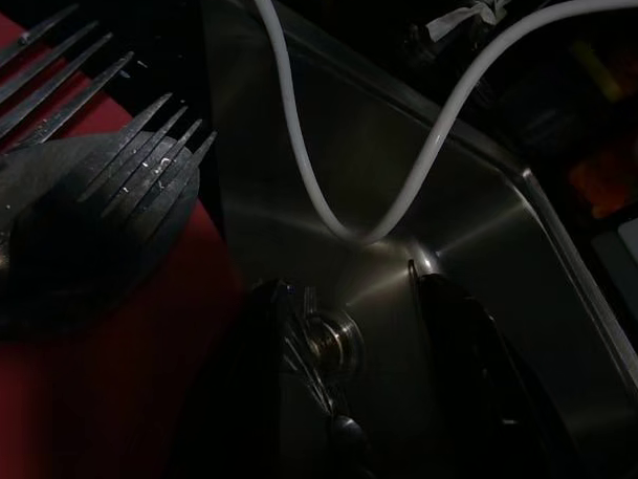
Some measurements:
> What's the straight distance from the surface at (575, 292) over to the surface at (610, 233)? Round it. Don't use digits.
sixteen centimetres
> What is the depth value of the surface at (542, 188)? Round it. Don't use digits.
fifty-seven centimetres
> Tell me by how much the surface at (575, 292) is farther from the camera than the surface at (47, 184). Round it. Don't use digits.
forty-two centimetres
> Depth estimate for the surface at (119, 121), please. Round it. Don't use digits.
eleven centimetres
